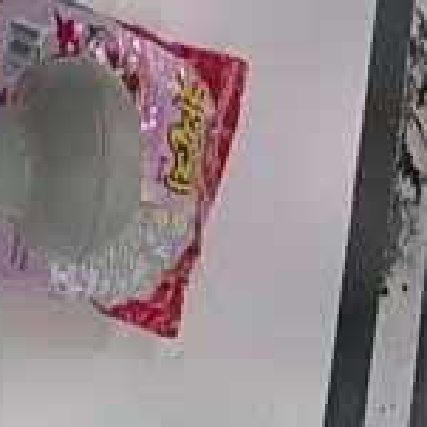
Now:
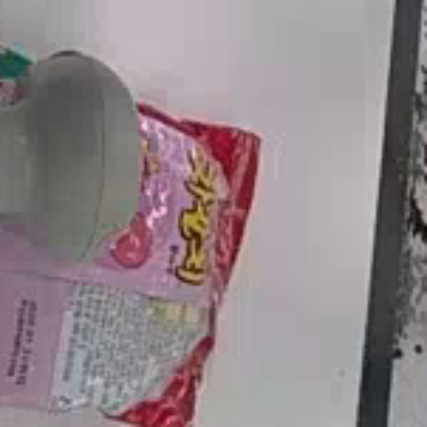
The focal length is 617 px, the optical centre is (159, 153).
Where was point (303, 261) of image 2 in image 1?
[287, 185]
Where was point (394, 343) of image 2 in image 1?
[380, 281]
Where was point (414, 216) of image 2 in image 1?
[404, 160]
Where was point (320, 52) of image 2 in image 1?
out of view
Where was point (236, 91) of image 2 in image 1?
[224, 20]
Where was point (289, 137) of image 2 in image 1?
[276, 66]
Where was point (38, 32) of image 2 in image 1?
out of view
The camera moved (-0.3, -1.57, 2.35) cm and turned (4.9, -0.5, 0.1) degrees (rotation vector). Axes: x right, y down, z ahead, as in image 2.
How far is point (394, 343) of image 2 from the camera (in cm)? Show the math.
In image 1: (380, 281)
Lens distortion: small
Corrected for the turn = (380, 281) rotated by (-4.9, 0.5, -0.1) degrees = (391, 337)
Disparity in y = 337 − 343 = -6 px, too small to triangulate
Depth by eye ≈ 221.7 cm
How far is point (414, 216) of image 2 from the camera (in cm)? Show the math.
In image 1: (404, 160)
Lens distortion: small
Corrected for the turn = (404, 160) rotated by (-4.9, 0.5, -0.1) degrees = (411, 213)
Disparity in x = 411 − 414 = -3 px, too small to triangulate
Depth by eye ≈ 241.7 cm
